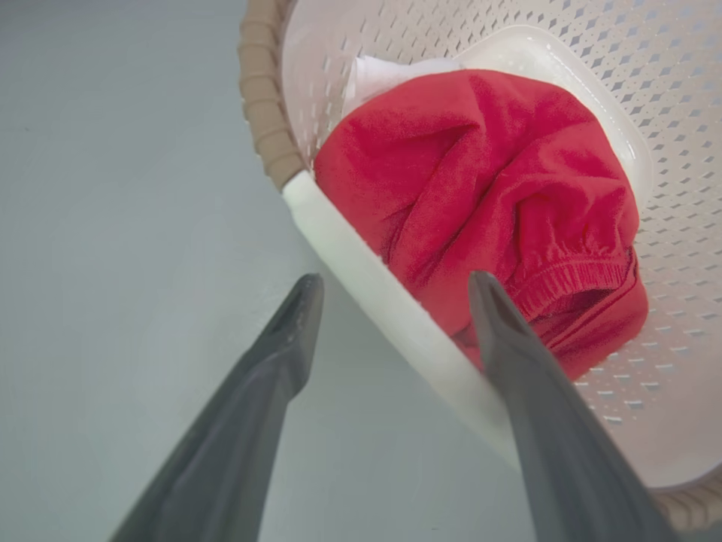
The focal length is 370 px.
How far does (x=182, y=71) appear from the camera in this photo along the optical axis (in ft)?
0.911

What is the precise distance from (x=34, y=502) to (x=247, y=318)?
171 mm

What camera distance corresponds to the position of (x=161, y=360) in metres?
0.262

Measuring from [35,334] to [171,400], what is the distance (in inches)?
3.87

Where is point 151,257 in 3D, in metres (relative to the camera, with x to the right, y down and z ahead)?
(-0.143, -0.010, 0.267)

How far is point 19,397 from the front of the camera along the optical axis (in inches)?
10.03

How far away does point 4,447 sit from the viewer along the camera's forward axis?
0.823 feet

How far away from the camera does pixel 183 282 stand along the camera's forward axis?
0.267 meters

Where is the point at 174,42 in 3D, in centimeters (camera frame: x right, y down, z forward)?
(-13.8, -16.9, 27.9)

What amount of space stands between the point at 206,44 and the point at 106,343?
0.739 ft

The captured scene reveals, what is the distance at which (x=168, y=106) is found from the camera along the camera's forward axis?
0.275 m

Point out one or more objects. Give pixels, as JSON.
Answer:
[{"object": "red garment", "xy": [489, 188]}]

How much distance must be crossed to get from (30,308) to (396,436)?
0.255 m

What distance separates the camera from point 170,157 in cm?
27.3

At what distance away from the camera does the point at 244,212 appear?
0.897 feet
